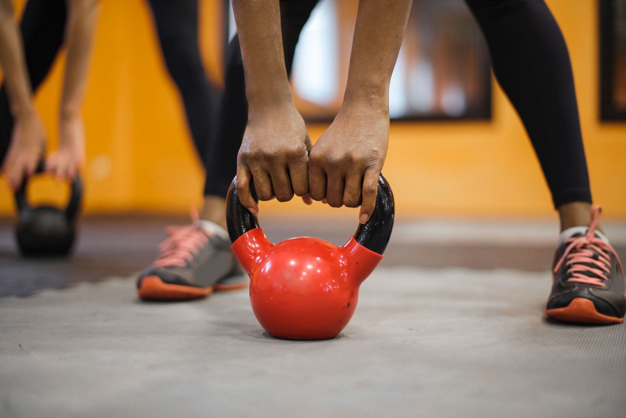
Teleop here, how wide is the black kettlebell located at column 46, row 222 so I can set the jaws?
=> 12.7 centimetres
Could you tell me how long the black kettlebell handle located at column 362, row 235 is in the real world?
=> 18.5 centimetres
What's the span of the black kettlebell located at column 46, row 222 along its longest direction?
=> 18.7 centimetres
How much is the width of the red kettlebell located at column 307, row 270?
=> 20.0 centimetres
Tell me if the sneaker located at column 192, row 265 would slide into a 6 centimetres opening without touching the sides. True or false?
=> false
